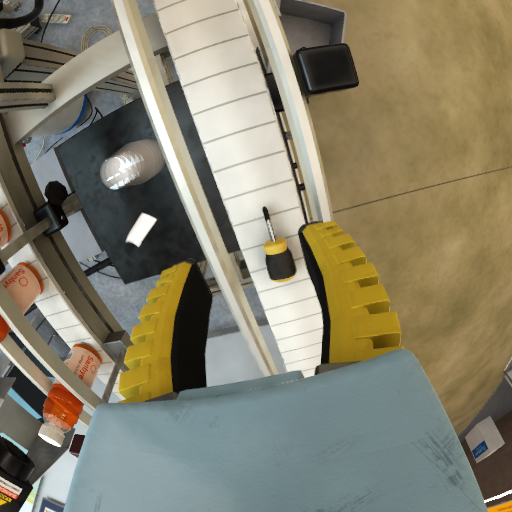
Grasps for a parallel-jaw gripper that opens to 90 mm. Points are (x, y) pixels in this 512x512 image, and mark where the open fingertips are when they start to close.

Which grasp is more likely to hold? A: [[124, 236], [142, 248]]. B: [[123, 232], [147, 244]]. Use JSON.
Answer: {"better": "B", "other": "off_balance"}

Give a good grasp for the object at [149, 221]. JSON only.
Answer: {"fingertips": [[130, 215], [154, 237]]}

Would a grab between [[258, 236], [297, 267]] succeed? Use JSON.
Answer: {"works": true}

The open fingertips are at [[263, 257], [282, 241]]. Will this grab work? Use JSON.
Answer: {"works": false, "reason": "too_narrow"}

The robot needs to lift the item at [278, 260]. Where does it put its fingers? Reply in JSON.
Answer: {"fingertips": [[254, 245], [293, 235]]}

